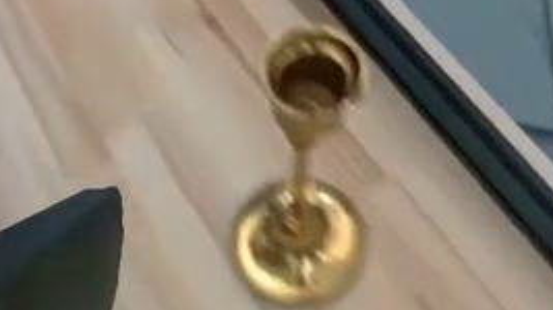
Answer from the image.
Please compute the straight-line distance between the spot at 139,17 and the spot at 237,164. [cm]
12.1 centimeters
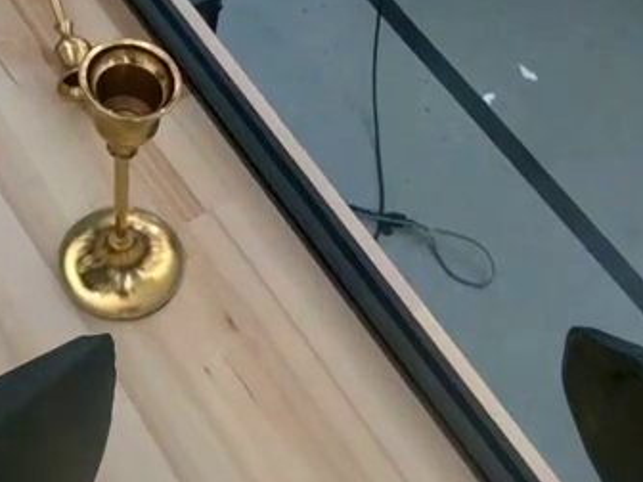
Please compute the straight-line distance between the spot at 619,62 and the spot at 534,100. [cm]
37.6 centimeters
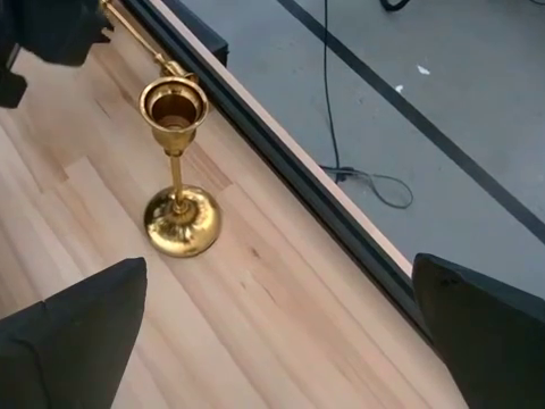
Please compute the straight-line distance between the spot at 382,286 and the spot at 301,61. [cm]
145.8 centimeters
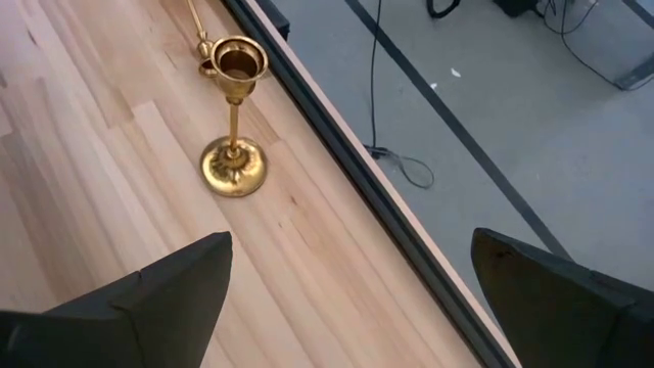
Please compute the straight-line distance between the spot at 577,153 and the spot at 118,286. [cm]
212.5 centimeters
